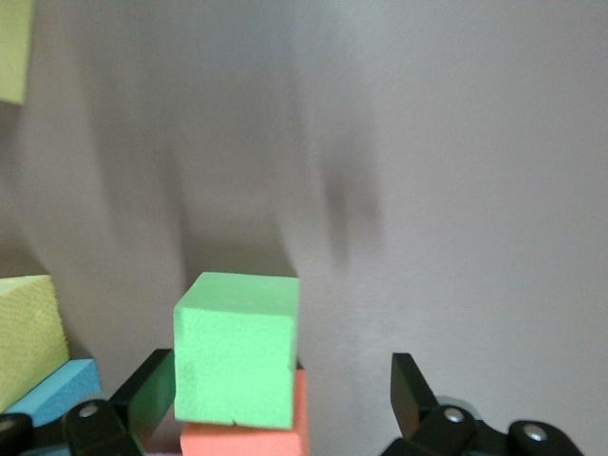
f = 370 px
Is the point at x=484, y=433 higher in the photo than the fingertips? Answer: No.
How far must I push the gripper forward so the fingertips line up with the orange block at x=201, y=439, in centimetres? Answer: I'd say 1.1 cm.
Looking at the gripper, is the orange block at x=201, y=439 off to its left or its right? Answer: left
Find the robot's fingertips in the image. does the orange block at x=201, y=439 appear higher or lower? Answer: The orange block at x=201, y=439 is lower in the image.
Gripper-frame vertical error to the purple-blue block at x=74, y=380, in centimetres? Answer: Move 3.6 cm down.
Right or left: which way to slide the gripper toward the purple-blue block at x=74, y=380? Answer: I'd say left.
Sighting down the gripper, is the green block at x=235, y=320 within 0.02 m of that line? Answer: no
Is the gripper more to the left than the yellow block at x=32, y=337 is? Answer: no
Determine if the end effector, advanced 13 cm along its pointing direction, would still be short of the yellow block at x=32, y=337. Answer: no
